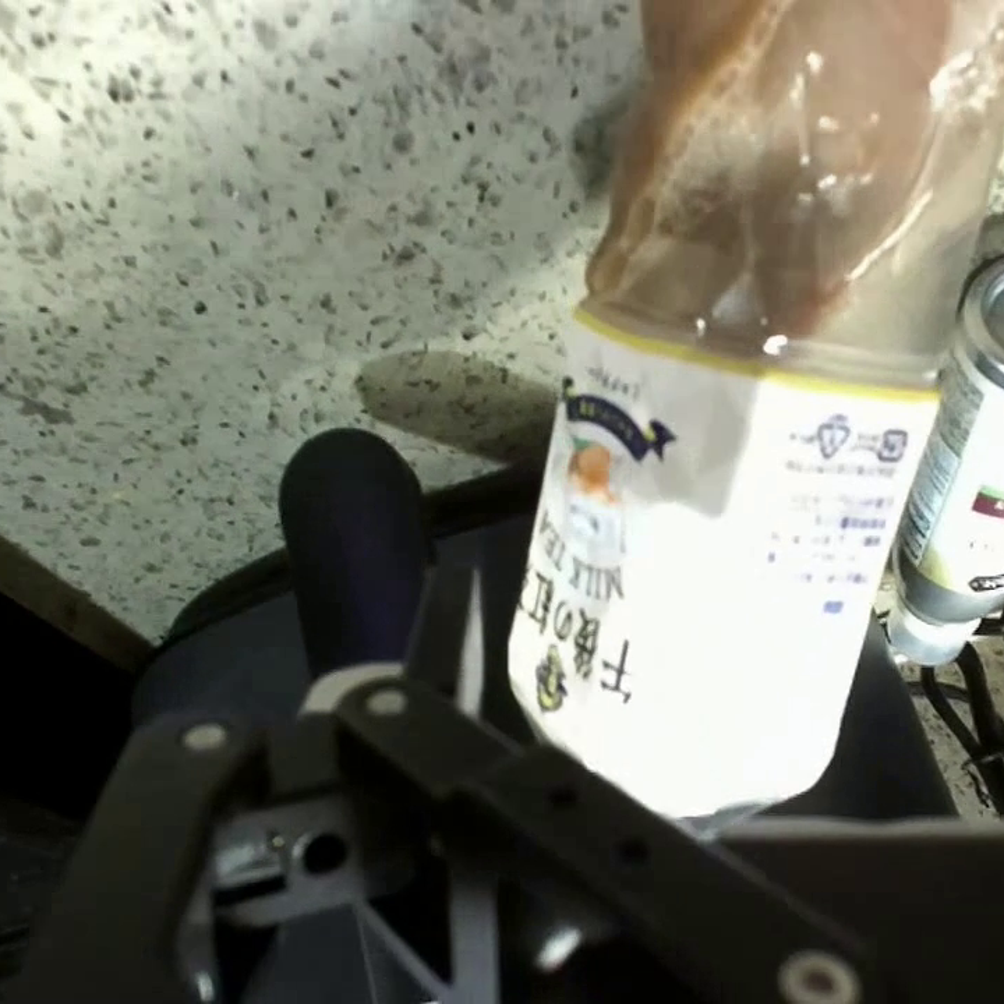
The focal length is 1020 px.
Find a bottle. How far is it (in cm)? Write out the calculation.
Pixel: (816, 130)
Edges: (575, 322), (929, 429)
Apparent span = √((929 − 575)² + (429 − 322)²) = 370 px
Real span ≈ 6.5 cm
Depth = focal length × real span / apparent span = 1020 × 6.5 / 370 = 17.9 cm
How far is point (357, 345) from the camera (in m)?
0.263
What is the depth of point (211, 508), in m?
0.305
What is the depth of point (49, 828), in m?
0.332
